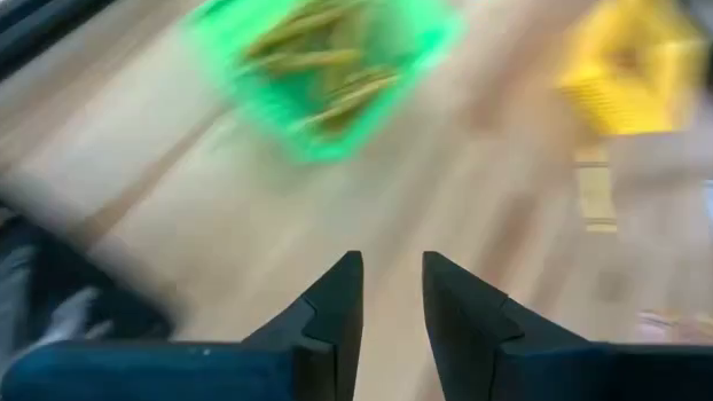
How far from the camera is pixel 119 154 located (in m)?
0.223

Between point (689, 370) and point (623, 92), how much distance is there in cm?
41.5

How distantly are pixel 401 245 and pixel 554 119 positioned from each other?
23.4cm

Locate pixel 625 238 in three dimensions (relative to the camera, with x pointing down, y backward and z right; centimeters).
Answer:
(4.2, -39.4, 29.2)

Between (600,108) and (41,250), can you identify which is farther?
(600,108)

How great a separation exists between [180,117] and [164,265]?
0.094 meters

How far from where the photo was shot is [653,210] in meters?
0.424

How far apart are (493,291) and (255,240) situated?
193 mm

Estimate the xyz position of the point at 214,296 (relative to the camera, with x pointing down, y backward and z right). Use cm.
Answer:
(5.9, -22.9, -8.7)

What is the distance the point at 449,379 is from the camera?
3.16 inches

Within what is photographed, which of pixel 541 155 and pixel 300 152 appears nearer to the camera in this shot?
pixel 300 152

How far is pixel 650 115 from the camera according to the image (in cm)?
36.0

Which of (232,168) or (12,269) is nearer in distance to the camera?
(12,269)

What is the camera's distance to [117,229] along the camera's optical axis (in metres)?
0.215

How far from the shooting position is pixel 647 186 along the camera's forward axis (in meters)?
0.429

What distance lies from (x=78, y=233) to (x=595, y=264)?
0.430 metres

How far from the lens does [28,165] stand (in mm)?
204

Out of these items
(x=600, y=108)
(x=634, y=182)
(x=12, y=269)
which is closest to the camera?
(x=12, y=269)

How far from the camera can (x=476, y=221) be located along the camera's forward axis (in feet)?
1.047

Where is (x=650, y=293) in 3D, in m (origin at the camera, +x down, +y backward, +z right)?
(0.101, -0.391, 0.319)

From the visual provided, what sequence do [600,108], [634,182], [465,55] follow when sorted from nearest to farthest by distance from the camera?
1. [465,55]
2. [600,108]
3. [634,182]

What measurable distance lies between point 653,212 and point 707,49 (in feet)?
0.951

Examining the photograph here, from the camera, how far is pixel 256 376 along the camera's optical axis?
0.034 m
